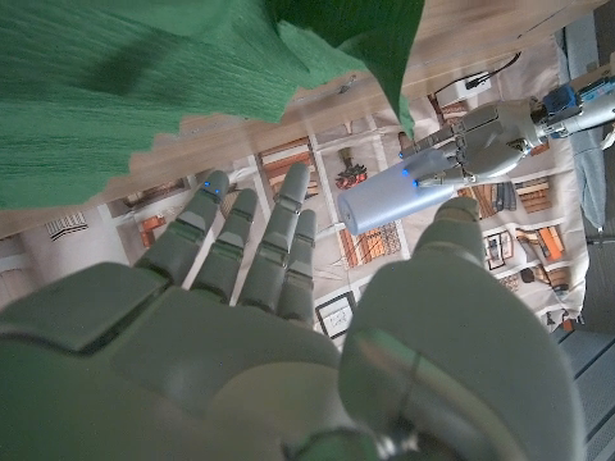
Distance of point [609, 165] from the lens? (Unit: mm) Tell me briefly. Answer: 1566 mm or so.
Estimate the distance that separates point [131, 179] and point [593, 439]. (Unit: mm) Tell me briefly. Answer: Roughly 2010 mm in a straight line.
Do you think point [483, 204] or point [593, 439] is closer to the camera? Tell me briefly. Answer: Should be point [483, 204].
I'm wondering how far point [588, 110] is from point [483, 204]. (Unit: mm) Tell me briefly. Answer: Just about 624 mm.
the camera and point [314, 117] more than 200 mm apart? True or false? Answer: True
